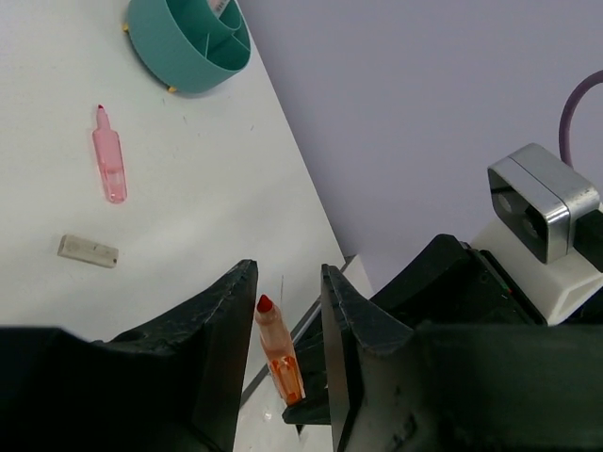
[request] Along the gripper's pointing direction, would the pink marker located at [105, 138] lie beyond a 30 centimetres advance? Return a boolean.
[reply] False
[request] my fingertips and the orange marker located at [275, 336]: how far apart? Give it in cm.
[reply] Roughly 2.9 centimetres
[request] How far is it from the fingertips to the grey eraser located at [76, 249]? Give it in cm.
[reply] Roughly 30.1 centimetres
